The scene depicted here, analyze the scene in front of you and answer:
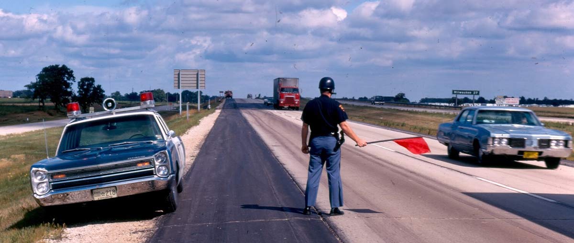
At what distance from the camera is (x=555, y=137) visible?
14242 millimetres

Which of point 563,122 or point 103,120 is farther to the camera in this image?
point 563,122

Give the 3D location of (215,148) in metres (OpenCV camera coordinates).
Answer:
(-2.65, 0.99, 20.75)

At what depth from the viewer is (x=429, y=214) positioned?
334 inches

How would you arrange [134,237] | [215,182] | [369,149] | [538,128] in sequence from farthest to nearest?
[369,149]
[538,128]
[215,182]
[134,237]

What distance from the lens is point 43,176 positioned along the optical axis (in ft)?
26.0

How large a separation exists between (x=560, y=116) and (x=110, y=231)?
63.9m

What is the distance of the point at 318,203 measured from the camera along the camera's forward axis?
936 cm

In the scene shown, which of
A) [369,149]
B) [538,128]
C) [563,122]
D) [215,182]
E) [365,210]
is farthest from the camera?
[563,122]

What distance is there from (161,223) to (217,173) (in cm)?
547

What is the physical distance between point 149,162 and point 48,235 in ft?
5.38

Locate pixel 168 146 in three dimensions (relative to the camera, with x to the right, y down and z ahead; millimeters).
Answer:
(-1859, 398, 8836)

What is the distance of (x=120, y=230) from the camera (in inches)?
304

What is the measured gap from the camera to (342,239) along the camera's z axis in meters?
6.97

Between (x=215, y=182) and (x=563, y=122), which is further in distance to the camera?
(x=563, y=122)

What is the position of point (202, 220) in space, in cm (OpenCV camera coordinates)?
(-122, 143, 812)

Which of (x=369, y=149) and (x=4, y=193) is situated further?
(x=369, y=149)

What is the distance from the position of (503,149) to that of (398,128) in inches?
919

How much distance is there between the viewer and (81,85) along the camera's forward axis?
67938 millimetres

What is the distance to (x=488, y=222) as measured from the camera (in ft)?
26.4

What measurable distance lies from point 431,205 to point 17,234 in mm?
6239

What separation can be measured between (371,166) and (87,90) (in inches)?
2291

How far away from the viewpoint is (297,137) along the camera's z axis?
26656 millimetres
